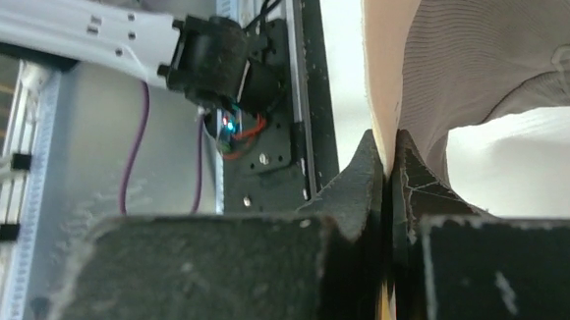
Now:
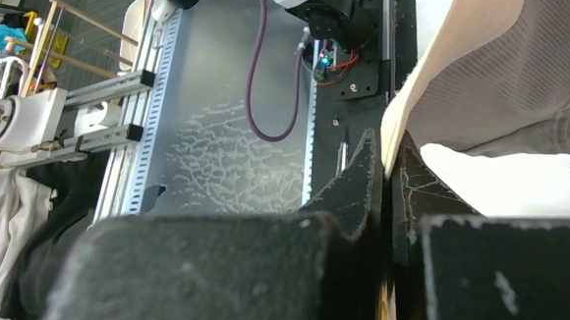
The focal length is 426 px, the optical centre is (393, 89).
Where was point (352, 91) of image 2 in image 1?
[262, 164]
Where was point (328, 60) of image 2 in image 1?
[234, 126]
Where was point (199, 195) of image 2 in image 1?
hidden
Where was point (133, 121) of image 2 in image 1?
[7, 217]
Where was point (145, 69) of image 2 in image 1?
[19, 150]
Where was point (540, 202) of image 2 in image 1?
hidden
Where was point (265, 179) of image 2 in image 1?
hidden
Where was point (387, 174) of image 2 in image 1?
on the gripper
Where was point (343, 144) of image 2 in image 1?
hidden
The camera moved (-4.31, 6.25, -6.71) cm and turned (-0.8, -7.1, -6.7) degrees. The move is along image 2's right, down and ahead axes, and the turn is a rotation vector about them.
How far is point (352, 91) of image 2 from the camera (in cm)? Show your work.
In image 1: (262, 164)
Lens distortion: small
Without the rotation = (262, 164) rotated by (0.8, 7.1, 6.7) degrees = (311, 143)
Disparity in y = 143 − 91 = 52 px
Pixels from centre = 143 − 89 = 54 px
Depth = (focal length × move down − pixels from centre × move ahead) ÷ disparity = (426 × 6.25 − 54 × (-6.71)) ÷ 52 = (2662.5 − (-362.34)) ÷ 52 = 3024.84 ÷ 52 = 58.2 cm
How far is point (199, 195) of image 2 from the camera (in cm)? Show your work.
In image 1: hidden, so can't triangulate
Depth ≈ 65.2 cm
